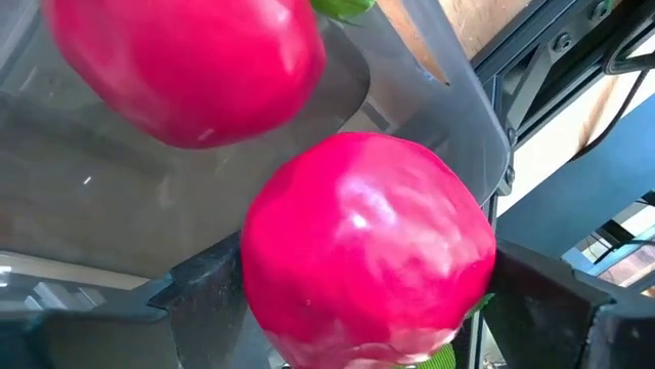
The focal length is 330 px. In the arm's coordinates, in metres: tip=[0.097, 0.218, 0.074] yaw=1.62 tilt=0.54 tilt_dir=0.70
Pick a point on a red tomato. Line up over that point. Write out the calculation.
Red tomato: pixel (203, 67)
Going straight down, the gripper lands at: (365, 242)
Offset right in the image ≈ -0.035 m
Offset up in the image ≈ 0.061 m
Image right, in the arm's axes = (cos(yaw), sin(yaw)) = (cos(1.62), sin(1.62)) = (-0.049, 0.999)
Image up, in the arm's axes = (-sin(yaw), cos(yaw)) = (-0.999, -0.049)
Move = offset right × image right + offset up × image up = -0.035 × (-0.049, 0.999) + 0.061 × (-0.999, -0.049) = (-0.059, -0.038) m
Goal = tip + move = (0.097, 0.218) + (-0.059, -0.038) = (0.038, 0.180) m
Length of the move = √((-0.059)² + (-0.038)²) = 0.070 m
Lined up to begin with (within 0.02 m)? 0.070 ≥ 0.02, so no
